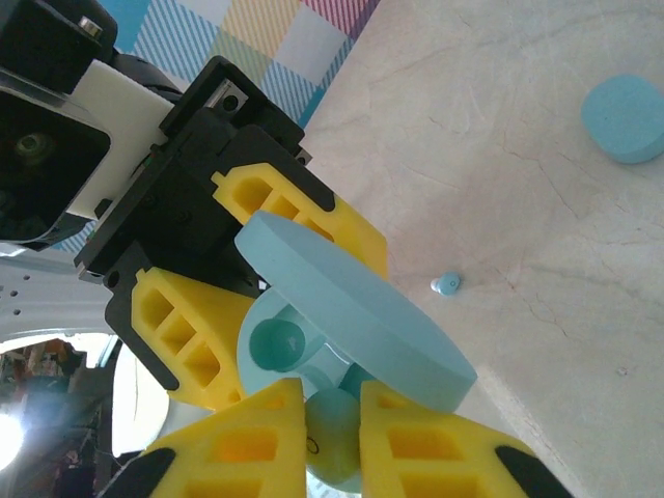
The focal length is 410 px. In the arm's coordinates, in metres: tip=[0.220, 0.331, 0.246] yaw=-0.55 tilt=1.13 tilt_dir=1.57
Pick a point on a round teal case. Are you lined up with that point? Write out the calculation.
Round teal case: pixel (626, 104)
Spot straight below the gripper: (333, 404)
Error right in the picture ≈ 0.052 m
Error up in the picture ≈ 0.185 m
Picture right, in the arm's axes = (cos(yaw), sin(yaw)) = (cos(-0.55), sin(-0.55)) = (0.853, -0.523)
Picture up, in the arm's axes = (-sin(yaw), cos(yaw)) = (0.523, 0.853)
Move = error right · picture right + error up · picture up = 0.052 · (0.853, -0.523) + 0.185 · (0.523, 0.853) = (0.141, 0.131) m
Target = tip + move = (0.220, 0.331) + (0.141, 0.131) = (0.361, 0.462) m
Length of the move = √(0.141² + 0.131²) = 0.192 m
Lined up (within 0.02 m)? 0.192 ≥ 0.02, so no
